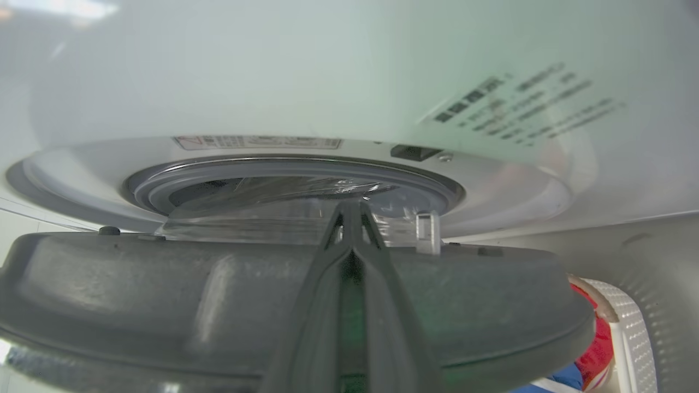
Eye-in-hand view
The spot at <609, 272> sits 419 mm from the camera.
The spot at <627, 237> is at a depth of 401 mm.
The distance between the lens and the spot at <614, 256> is 416 mm.
